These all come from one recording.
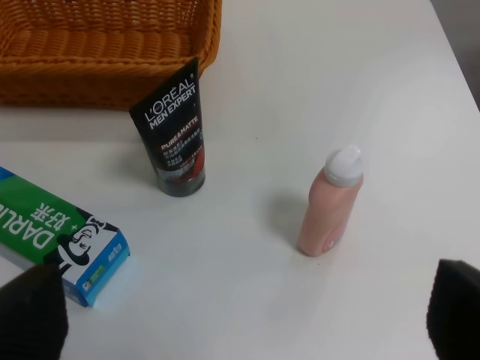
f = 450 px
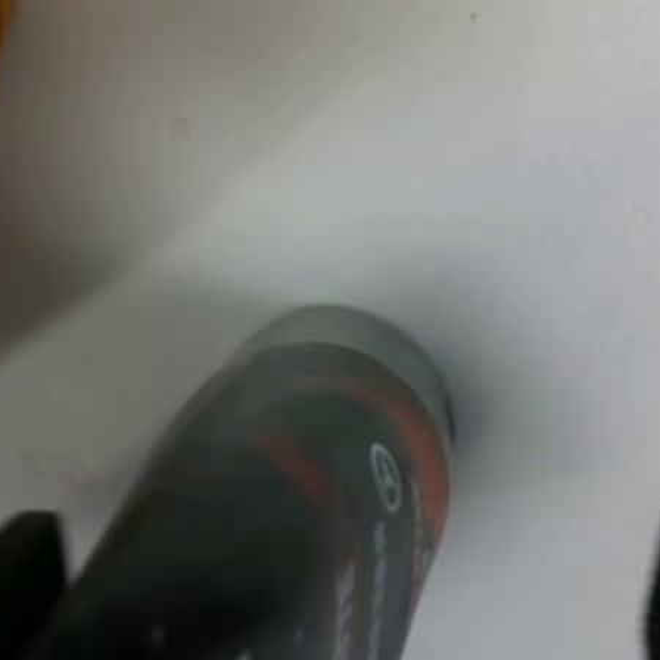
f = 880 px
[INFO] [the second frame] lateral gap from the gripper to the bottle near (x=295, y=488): left 0.9 centimeters
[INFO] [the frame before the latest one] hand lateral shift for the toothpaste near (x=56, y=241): left 14.9 centimeters
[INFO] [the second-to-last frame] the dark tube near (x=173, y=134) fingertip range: 27.2 centimeters
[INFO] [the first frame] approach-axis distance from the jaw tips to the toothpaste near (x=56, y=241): 22.0 centimeters
